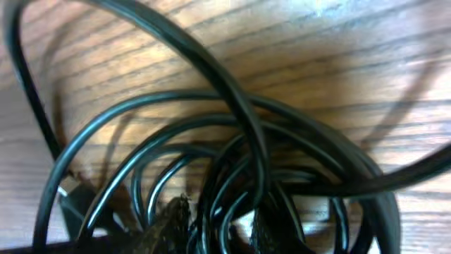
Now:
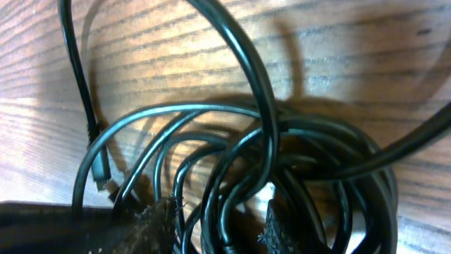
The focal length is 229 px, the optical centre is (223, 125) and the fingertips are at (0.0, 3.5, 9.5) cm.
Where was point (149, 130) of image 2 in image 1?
[118, 141]
